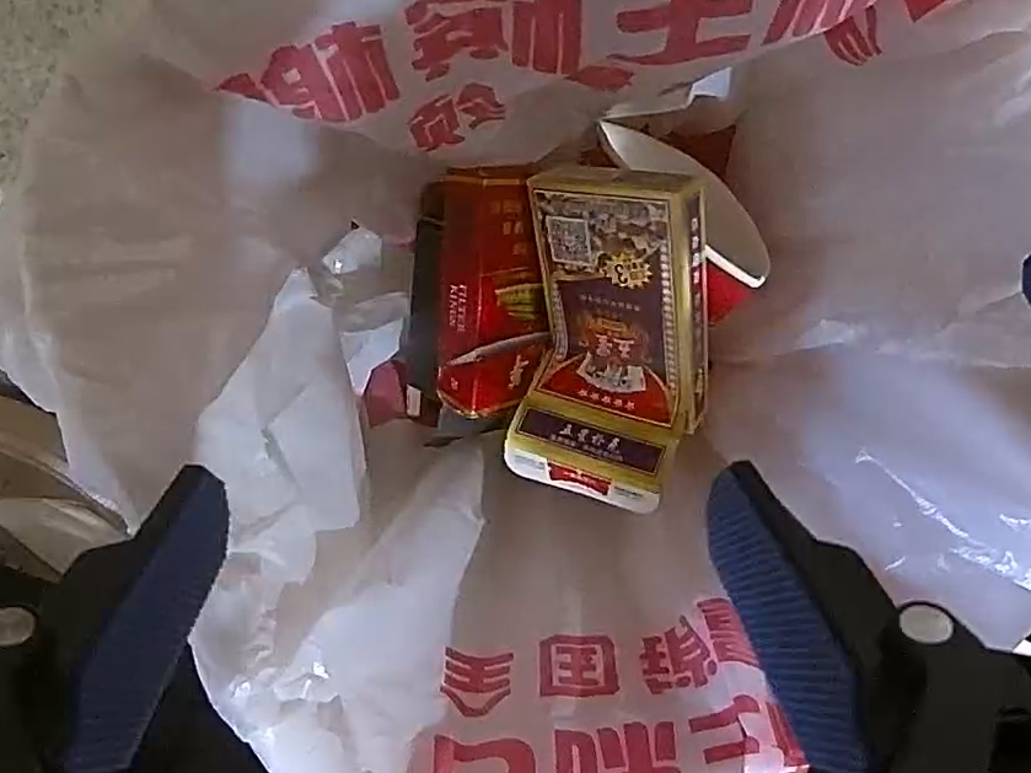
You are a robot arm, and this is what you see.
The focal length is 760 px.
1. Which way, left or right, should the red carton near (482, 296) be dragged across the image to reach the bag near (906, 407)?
right
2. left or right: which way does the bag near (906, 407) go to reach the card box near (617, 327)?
left
